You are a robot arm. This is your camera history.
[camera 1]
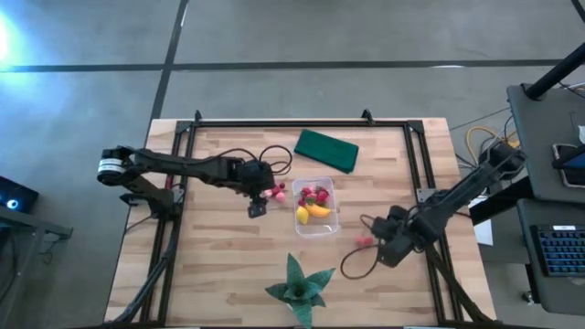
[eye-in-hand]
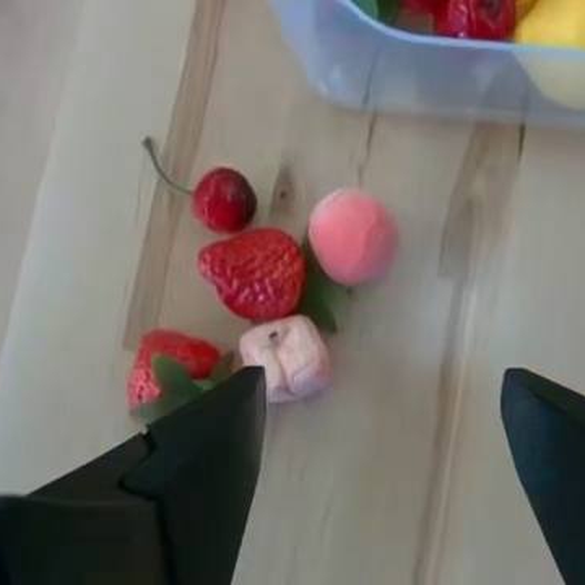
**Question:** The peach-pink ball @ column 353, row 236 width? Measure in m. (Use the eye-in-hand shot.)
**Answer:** Maybe 0.027 m.

